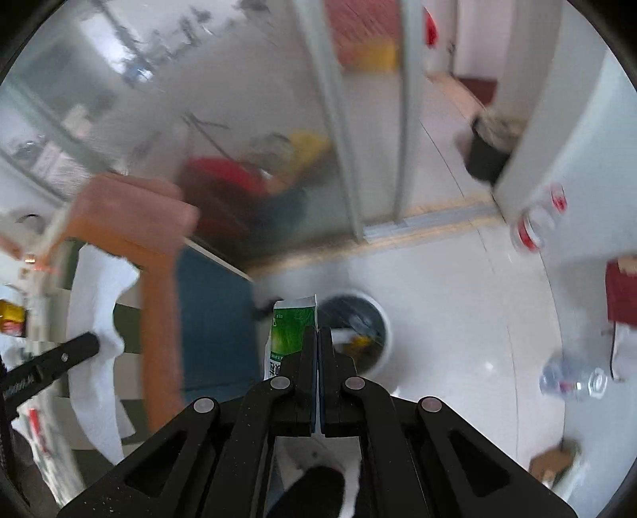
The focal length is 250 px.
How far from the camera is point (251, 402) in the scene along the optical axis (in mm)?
68

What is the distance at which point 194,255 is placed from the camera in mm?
579

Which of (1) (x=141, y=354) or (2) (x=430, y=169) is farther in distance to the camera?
(2) (x=430, y=169)

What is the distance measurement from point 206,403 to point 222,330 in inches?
24.52

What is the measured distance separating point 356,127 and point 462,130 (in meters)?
0.999

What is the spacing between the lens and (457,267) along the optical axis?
82.4 centimetres

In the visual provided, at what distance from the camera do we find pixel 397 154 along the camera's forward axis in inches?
22.30

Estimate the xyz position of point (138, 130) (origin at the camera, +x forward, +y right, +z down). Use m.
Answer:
(0.331, -0.354, -0.279)

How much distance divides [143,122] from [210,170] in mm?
208

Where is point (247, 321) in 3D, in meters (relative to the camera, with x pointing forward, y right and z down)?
(0.797, -0.235, 0.171)

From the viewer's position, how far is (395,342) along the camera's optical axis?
2.633 feet

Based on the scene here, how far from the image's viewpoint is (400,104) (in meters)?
0.416

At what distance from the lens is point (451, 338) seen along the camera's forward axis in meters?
0.766

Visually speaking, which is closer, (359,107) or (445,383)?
(359,107)

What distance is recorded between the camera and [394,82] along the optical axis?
1.185 feet

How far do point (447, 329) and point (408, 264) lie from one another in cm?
28.2

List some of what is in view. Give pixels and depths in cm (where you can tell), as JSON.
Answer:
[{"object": "clear plastic bottle", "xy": [573, 382]}, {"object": "white trash bin", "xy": [358, 330], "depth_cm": 68.8}, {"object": "white tiled floor", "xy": [457, 311], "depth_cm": 78.5}, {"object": "black bin", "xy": [485, 151], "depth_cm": 73.2}]

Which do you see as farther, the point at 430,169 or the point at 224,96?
the point at 430,169
